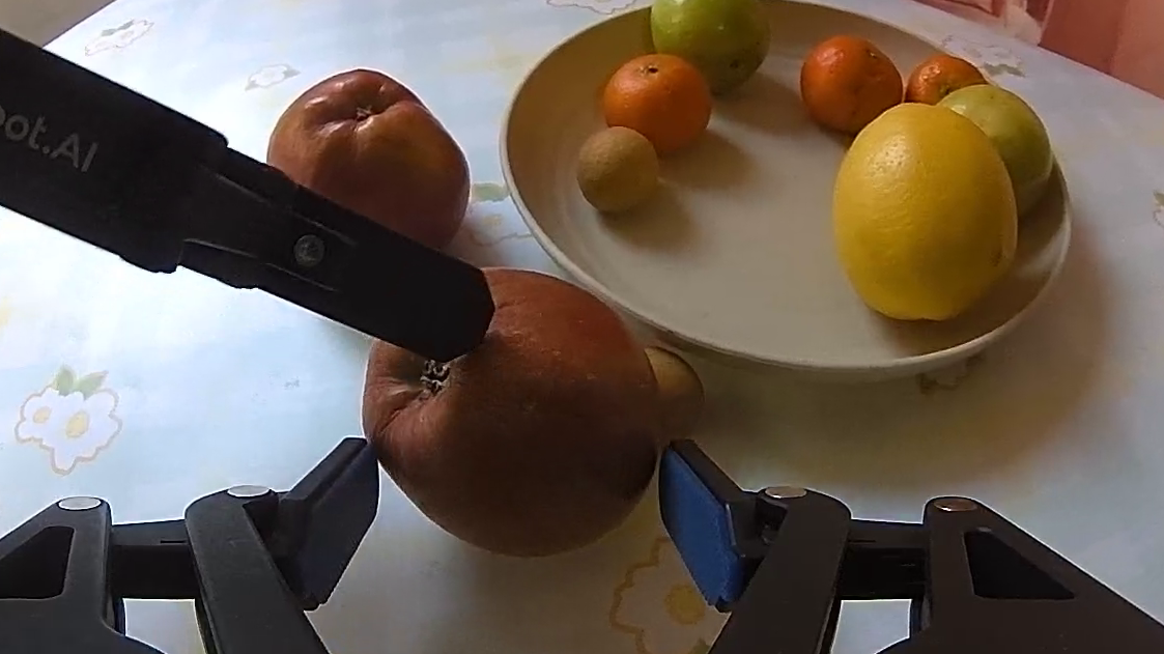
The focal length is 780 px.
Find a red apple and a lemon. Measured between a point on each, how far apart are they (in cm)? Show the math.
Red apple: pixel (524, 446), depth ≈ 13.0 cm
Lemon: pixel (921, 189), depth ≈ 18.3 cm
Offset in the image plane ≈ 11.6 cm
Depth offset = 18.3 − 13.0 = 5.3 cm
Distance = √(offset in the image plane² + depth offset²) = √(11.6² + 5.3²) = 12.8 cm
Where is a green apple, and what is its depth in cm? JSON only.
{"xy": [709, 20], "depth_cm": 27.2}
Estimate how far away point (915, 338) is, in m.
0.202
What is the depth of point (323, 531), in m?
0.103
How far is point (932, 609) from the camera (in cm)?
6.3
